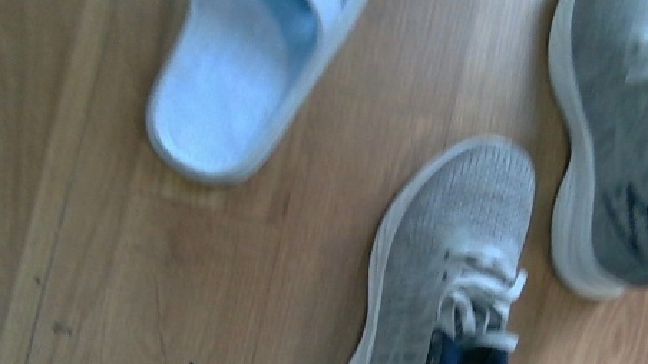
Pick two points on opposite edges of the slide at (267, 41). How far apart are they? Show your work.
Physical size ≈ 8.6 cm
Edges: (186, 12), (327, 63)
Size in pixels = √((327 - 186)² + (63 - 12)²) = 150 px
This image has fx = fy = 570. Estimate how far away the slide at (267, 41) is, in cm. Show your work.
Depth = focal length × physical size / size in pixels = 570 × 8.6 / 150 = 32.7 cm
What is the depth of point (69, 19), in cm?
34.0
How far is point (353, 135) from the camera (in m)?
0.387
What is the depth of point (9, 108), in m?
0.334
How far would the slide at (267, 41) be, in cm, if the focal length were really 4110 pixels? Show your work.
Depth = focal length × physical size / size in pixels = 4110 × 8.6 / 150 = 235.6 cm
